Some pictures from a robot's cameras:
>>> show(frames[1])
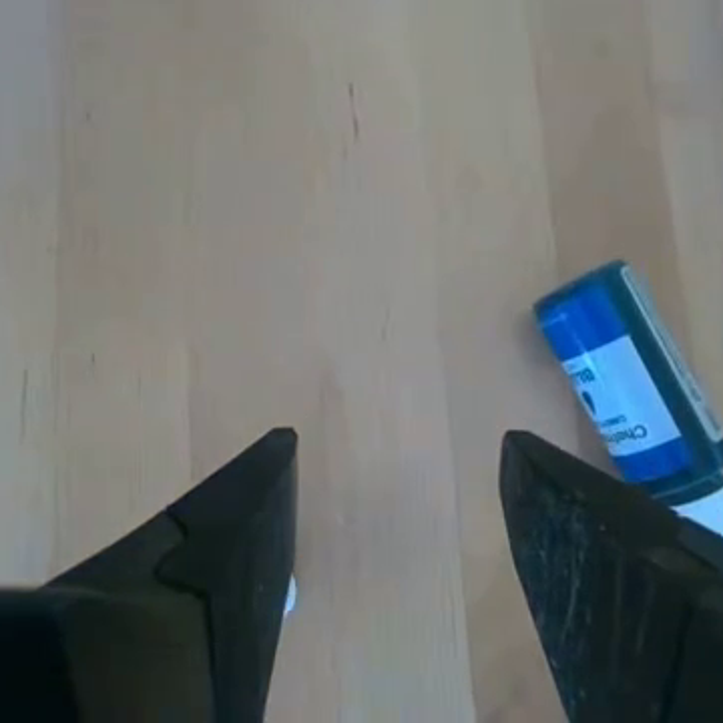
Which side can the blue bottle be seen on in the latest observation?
Right.
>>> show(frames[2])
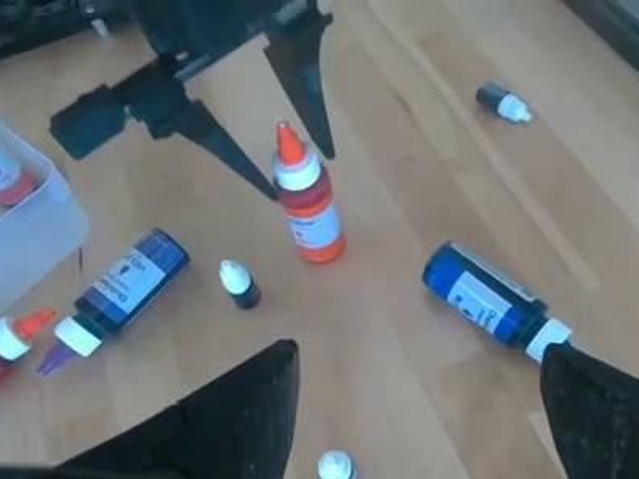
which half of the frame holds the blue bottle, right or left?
Left.
